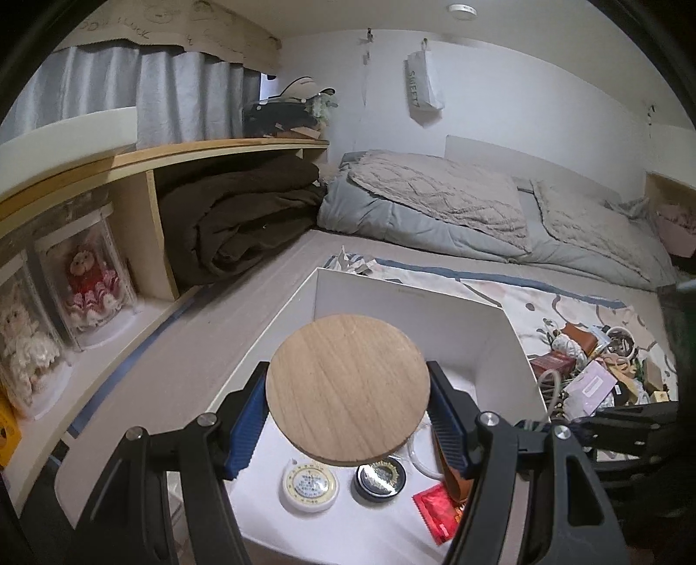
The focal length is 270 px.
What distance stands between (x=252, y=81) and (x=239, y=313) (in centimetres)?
116.6

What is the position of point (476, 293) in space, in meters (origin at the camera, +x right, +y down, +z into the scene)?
(0.293, -0.012, 0.551)

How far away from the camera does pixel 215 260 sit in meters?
0.425

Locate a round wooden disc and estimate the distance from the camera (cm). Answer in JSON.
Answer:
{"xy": [348, 389], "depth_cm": 9.8}

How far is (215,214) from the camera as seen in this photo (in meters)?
0.417

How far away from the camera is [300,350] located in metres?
0.112

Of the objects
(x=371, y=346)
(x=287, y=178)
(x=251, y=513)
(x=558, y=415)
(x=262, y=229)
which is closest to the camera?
(x=371, y=346)

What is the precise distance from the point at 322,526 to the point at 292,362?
0.194m

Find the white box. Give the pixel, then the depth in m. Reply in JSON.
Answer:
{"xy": [392, 304], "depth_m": 0.356}

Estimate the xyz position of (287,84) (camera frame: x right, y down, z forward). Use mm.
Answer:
(-295, -1096, 1019)

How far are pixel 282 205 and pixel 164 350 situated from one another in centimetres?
42.3

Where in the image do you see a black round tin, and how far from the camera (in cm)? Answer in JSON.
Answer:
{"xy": [379, 480], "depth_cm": 21.0}

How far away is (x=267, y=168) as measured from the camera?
27.06 inches

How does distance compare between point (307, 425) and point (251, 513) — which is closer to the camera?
point (307, 425)

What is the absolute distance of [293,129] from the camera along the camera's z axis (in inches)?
37.46

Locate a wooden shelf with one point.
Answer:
[130, 170]

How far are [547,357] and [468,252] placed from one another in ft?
1.737

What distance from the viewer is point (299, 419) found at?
90 millimetres

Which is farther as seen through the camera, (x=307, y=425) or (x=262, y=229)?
(x=262, y=229)

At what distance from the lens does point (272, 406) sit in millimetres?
94

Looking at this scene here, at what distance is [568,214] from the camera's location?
0.769 m
